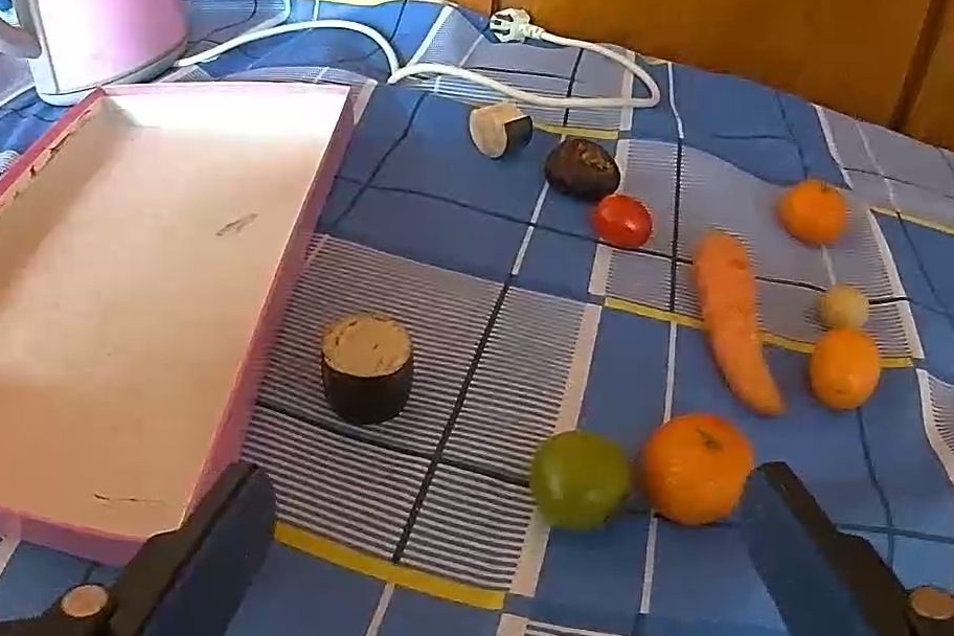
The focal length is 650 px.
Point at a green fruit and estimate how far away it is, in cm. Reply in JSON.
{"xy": [581, 476], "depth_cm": 19.5}
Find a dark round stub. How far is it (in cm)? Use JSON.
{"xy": [365, 354], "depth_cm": 22.5}
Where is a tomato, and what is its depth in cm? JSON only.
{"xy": [621, 221], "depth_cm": 32.4}
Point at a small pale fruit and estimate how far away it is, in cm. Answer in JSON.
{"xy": [842, 305], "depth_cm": 28.9}
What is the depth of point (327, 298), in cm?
27.9
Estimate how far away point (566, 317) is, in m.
0.288
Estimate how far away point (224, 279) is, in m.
0.276
